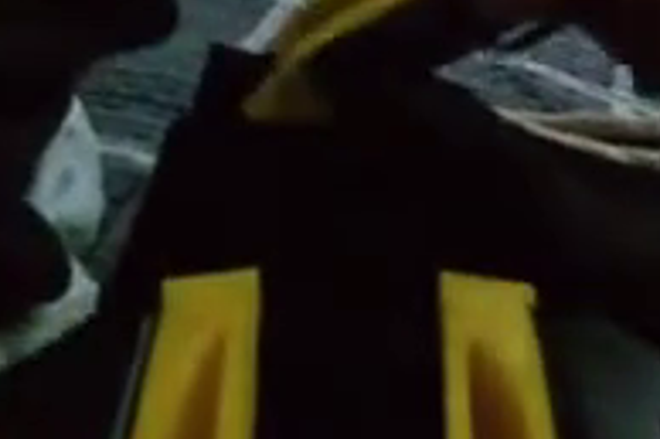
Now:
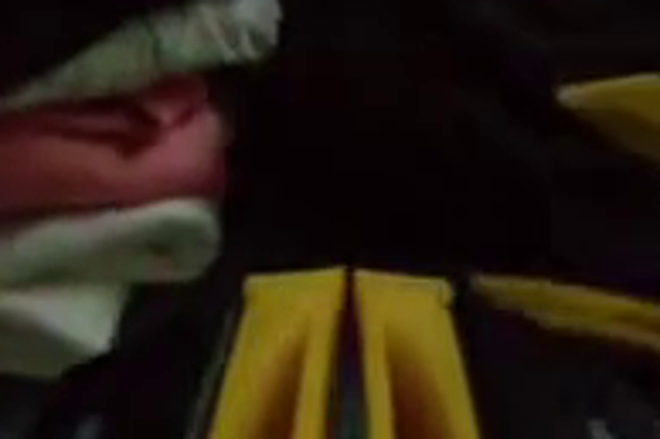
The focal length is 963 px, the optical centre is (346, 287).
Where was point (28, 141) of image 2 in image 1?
out of view
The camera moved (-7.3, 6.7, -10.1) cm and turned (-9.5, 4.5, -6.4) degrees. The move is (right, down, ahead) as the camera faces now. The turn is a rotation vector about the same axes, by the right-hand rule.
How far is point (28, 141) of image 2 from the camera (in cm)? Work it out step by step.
In image 1: out of view, so can't triangulate
Estimated depth ≈ 31.2 cm
